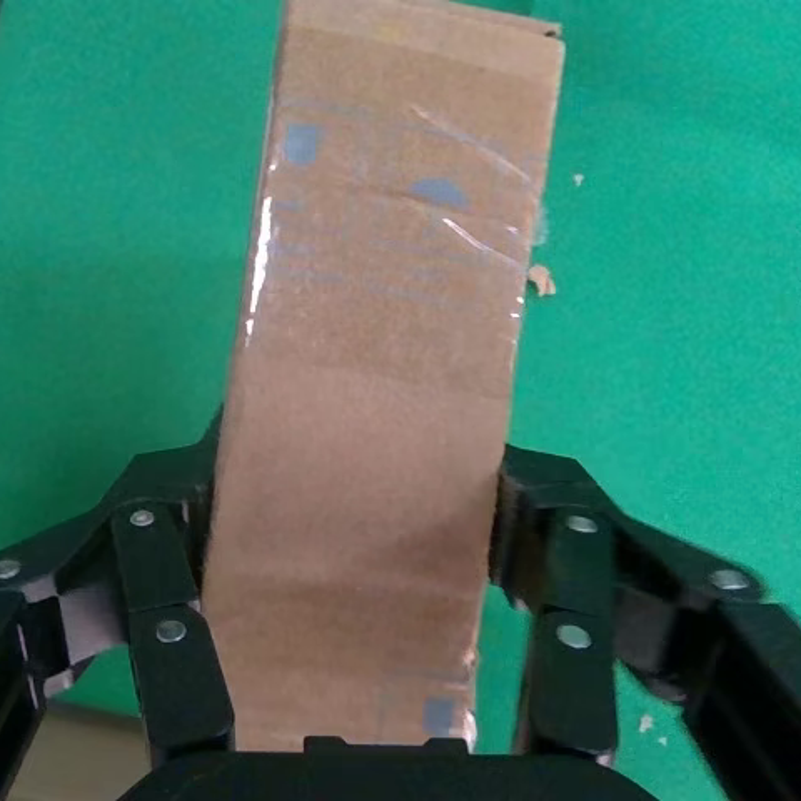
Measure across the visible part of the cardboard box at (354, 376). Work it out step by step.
Actual span ≈ 4.9 cm
Endpoints: (234, 361), (509, 397)
Span in the image = sqrt((509 - 234)^2 + (397 - 361)^2) = 277 px
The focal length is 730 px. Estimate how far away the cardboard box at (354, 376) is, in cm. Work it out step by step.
Distance from the camera = focal length * actual span / span in the image = 730 * 4.9 / 277 = 12.9 cm
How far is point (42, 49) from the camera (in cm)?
37.2
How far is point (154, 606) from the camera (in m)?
0.096
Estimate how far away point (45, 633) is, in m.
0.104
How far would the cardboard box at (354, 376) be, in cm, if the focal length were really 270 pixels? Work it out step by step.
Distance from the camera = focal length * actual span / span in the image = 270 * 4.9 / 277 = 4.8 cm
